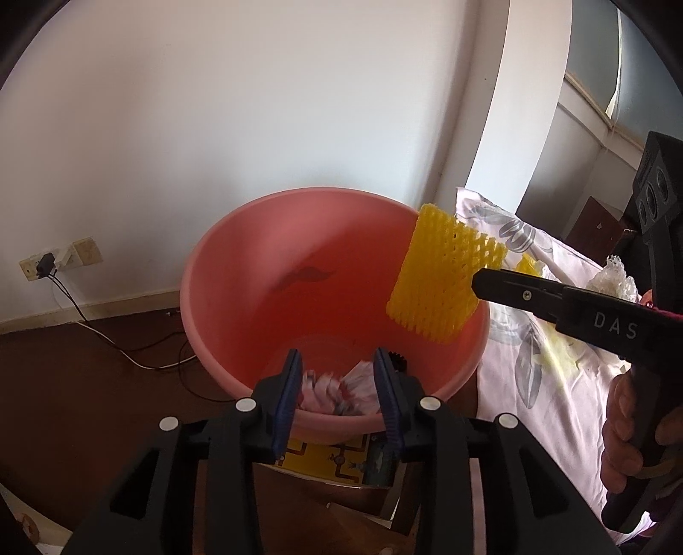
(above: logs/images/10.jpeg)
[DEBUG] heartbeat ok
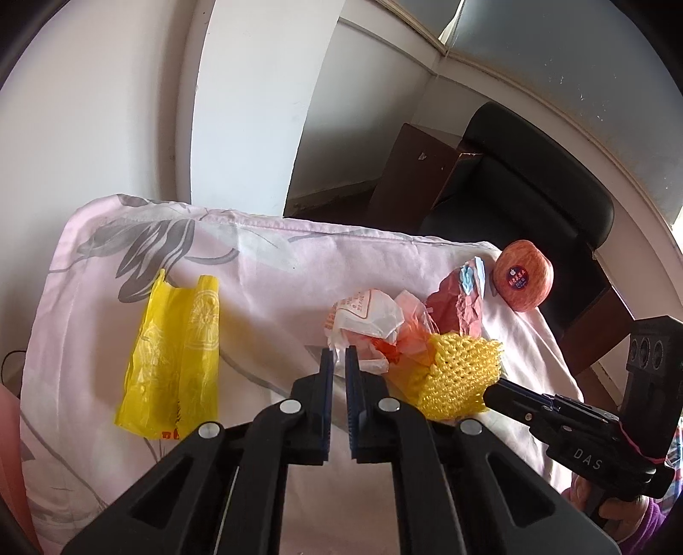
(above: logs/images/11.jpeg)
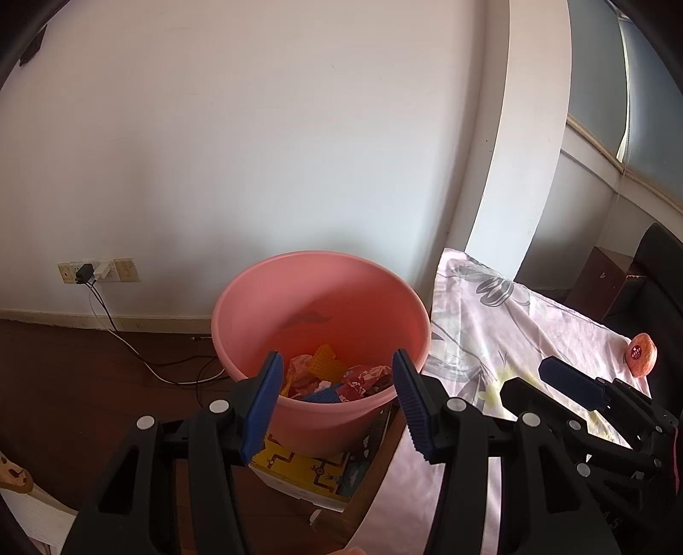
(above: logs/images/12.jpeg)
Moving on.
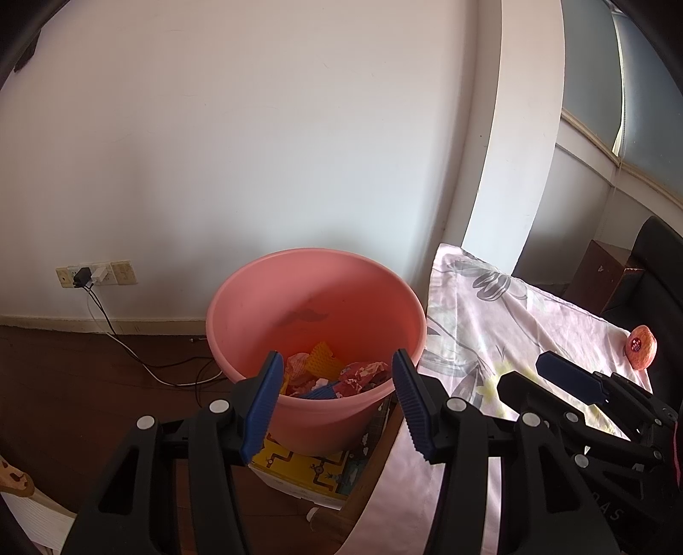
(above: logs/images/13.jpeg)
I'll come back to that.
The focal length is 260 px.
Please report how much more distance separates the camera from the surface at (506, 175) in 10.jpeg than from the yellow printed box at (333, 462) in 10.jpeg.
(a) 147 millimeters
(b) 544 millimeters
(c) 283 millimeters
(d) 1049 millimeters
c
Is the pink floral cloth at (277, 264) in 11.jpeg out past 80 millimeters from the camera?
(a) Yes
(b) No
a
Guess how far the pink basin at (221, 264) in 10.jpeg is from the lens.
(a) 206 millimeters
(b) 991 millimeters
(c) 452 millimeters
a
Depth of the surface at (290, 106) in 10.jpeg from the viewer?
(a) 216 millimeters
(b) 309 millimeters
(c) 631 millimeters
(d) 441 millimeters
d
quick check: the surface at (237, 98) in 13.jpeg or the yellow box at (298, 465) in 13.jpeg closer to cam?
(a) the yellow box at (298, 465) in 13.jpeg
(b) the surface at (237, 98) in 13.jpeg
a
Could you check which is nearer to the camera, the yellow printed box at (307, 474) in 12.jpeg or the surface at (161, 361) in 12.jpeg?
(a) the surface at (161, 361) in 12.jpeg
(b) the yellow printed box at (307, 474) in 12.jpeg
b
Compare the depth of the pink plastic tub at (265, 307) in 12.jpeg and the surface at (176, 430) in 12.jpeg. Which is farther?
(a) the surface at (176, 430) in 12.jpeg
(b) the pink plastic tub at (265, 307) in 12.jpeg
b
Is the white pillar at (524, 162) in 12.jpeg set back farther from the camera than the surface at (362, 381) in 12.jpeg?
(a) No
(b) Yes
b
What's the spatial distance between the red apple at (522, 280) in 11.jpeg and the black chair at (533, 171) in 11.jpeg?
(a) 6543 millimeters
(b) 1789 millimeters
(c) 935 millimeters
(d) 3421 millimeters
c
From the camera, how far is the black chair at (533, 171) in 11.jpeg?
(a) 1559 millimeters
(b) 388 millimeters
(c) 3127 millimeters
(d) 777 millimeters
d
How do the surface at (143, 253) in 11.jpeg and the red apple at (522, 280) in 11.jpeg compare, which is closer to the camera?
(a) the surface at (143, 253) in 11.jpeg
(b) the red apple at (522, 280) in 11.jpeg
a
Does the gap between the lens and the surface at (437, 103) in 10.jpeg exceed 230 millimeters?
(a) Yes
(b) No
a
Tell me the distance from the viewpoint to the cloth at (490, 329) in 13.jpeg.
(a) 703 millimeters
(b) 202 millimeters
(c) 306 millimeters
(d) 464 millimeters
c
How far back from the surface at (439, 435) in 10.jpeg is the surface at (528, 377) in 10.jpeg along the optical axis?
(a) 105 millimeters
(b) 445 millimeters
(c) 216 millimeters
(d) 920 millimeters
a
